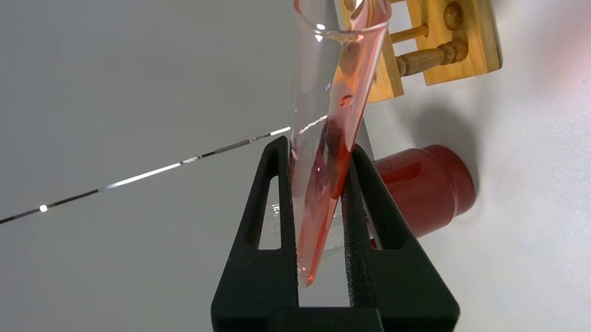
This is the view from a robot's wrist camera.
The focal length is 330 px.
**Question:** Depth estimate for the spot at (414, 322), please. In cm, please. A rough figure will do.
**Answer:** approximately 7 cm

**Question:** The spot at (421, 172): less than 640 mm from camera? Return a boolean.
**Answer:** true

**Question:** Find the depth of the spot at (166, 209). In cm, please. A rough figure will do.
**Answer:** approximately 39 cm

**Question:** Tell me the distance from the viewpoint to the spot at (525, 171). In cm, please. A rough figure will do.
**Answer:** approximately 24 cm

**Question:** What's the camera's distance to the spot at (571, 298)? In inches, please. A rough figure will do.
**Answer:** approximately 9 in

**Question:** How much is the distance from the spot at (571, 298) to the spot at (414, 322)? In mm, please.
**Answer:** approximately 252 mm

